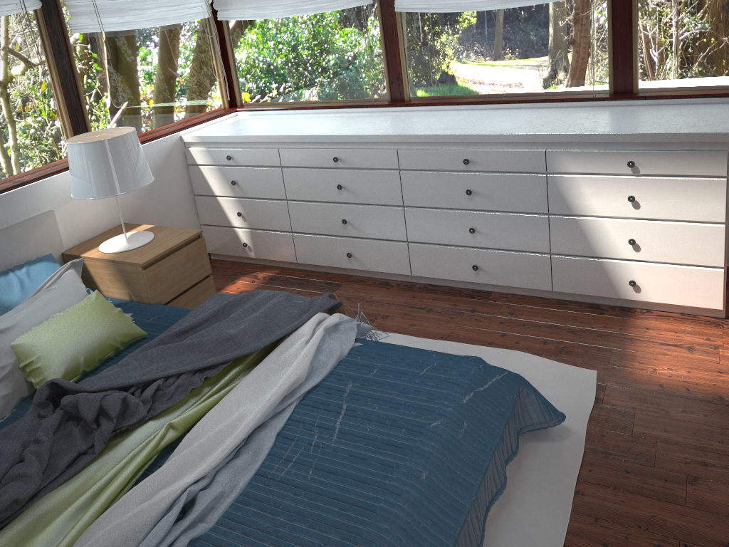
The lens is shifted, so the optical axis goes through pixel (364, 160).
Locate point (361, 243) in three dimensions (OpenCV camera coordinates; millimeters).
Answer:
(-19, 479, 3607)

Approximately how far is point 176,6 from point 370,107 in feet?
4.73

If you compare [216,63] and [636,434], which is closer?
[636,434]

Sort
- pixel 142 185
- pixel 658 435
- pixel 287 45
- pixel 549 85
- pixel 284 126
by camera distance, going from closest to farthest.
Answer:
1. pixel 658 435
2. pixel 142 185
3. pixel 549 85
4. pixel 284 126
5. pixel 287 45

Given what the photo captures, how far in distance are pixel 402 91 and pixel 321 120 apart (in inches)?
21.8

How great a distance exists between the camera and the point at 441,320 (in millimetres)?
3118

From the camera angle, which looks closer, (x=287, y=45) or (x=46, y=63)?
(x=46, y=63)

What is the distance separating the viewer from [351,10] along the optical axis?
400 cm

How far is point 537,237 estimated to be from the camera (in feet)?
10.2

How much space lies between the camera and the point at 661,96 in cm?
322

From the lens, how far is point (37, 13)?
130 inches

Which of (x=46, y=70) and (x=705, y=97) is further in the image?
(x=46, y=70)

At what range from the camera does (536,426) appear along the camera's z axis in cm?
219

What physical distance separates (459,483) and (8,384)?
1.68 m

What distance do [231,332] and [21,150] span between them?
1713 millimetres

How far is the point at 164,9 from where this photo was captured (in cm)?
401

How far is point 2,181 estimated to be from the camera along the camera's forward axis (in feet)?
10.3

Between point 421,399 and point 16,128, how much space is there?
2.48m

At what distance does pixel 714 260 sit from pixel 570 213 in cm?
63

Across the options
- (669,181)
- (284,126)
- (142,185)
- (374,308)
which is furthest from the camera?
(284,126)

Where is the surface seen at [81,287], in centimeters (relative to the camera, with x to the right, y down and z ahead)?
(-126, 56, 277)

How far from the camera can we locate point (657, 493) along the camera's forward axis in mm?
1950

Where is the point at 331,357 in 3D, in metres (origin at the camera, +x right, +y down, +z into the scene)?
(-0.12, 0.73, 2.29)
